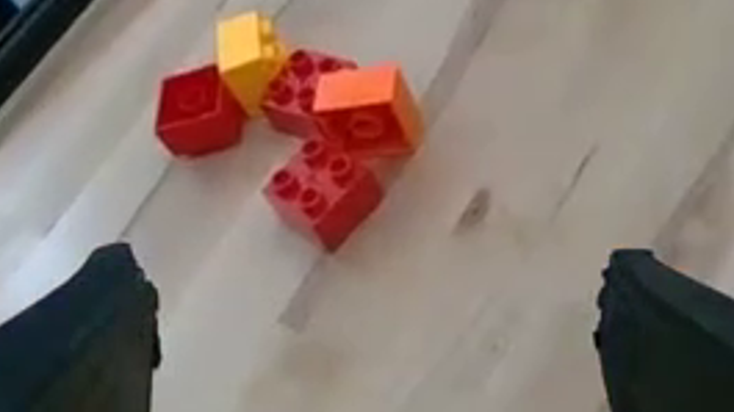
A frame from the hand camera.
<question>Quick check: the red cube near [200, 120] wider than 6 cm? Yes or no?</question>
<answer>No.</answer>
